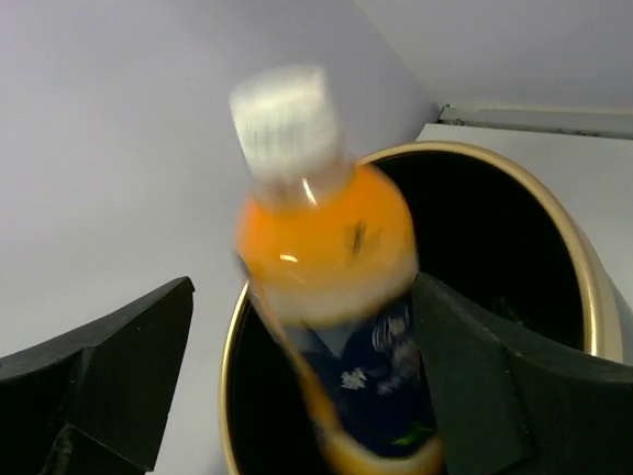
1. Between pixel [293, 260] and pixel [444, 70], which is at greater depth? Reply in plain English.
That would be pixel [444, 70].
2. Give the depth of pixel [66, 86] relative to the camera. Reply in plain English.
It's about 39.7 cm away.
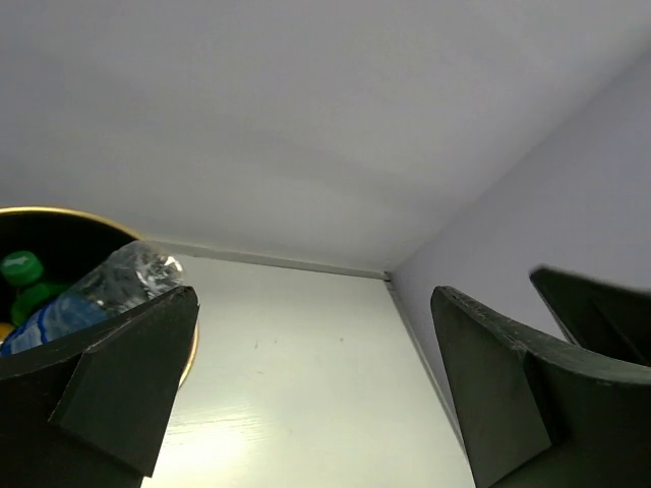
3. Between pixel [478, 387] and pixel [363, 16], which is at greater depth? Reply in plain English.
That would be pixel [363, 16].
4. Give the depth of pixel [607, 211] relative to the camera. Reply in plain English.
It's about 77.6 cm away.
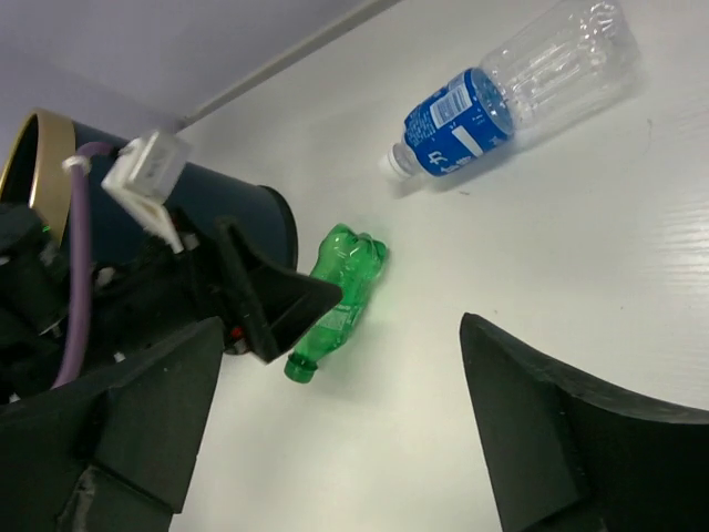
5. Between pixel [160, 488] and pixel [233, 90], which is at greater depth? Reply in plain English.
That would be pixel [233, 90].
6. Give the depth of pixel [453, 249] relative to the camera. Reply in plain English.
It's about 37.4 cm away.
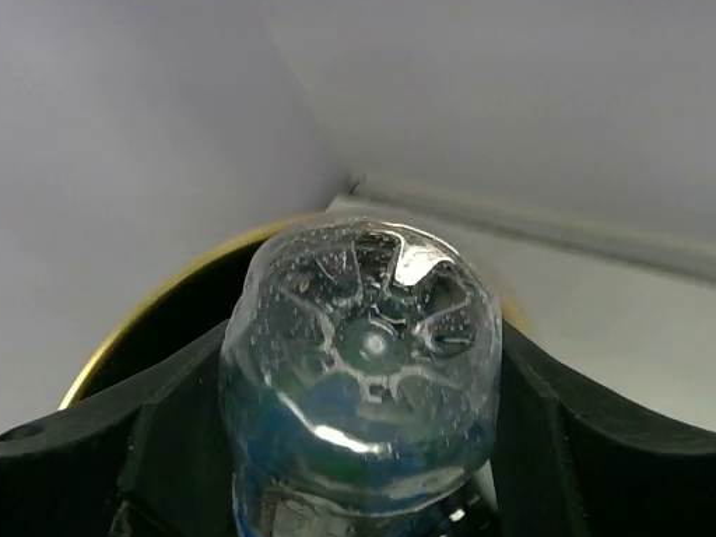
7. Between pixel [548, 463] and pixel [399, 73], which is at greater depth? Reply in plain English.
That would be pixel [399, 73].
8. Give the depth of pixel [104, 168] relative to the camera. Reply in plain English.
It's about 46.3 cm away.
